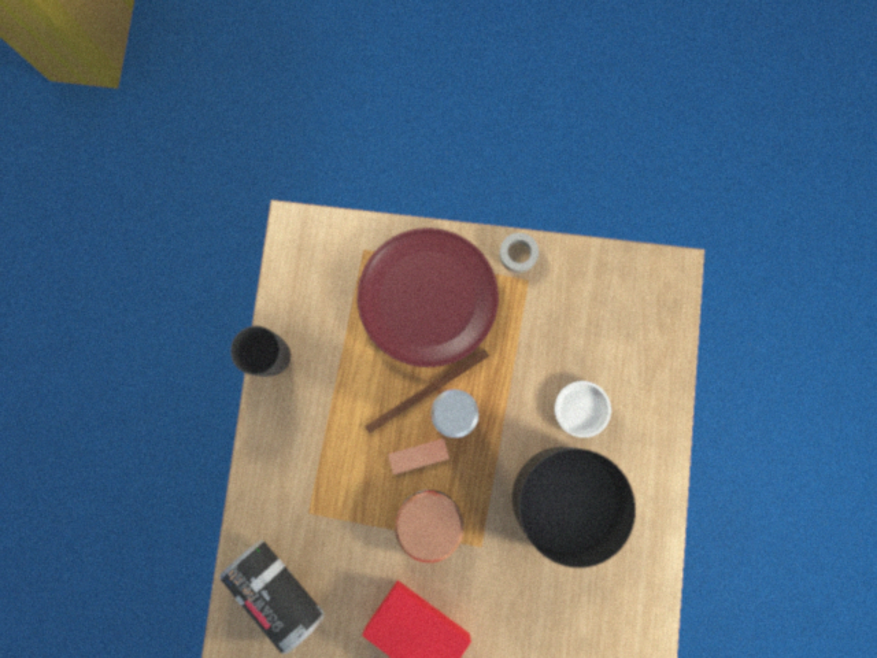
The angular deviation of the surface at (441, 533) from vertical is 90 degrees.
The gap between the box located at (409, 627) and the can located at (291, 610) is 0.05 m.
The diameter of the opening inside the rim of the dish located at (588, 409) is 0.07 m.
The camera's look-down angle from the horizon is 83 degrees.
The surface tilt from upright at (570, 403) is 89 degrees.
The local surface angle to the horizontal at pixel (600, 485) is 0 degrees.
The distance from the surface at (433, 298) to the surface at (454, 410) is 0.20 m.
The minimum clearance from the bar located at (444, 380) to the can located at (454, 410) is 0.01 m.
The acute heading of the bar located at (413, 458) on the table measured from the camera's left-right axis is 16 degrees.
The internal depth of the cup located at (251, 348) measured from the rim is 0.07 m.
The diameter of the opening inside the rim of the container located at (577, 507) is 0.13 m.
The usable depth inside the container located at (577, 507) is 0.08 m.
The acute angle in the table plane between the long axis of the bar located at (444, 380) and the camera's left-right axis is 33 degrees.
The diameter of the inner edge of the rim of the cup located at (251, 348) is 0.06 m.
